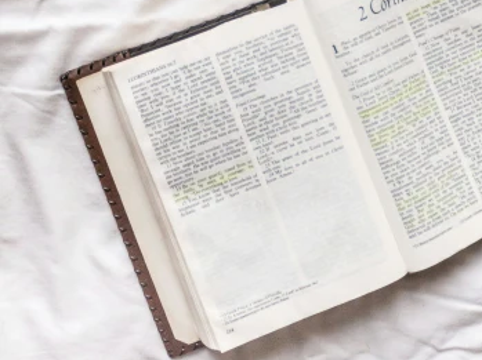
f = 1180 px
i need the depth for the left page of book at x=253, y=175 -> 854 millimetres from the camera.
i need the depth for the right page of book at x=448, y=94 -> 873 millimetres from the camera.
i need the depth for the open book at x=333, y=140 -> 857 millimetres from the camera.
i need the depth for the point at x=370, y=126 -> 864 millimetres from the camera.
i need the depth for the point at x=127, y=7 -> 859 millimetres from the camera.
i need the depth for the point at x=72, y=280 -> 861 millimetres from the camera.
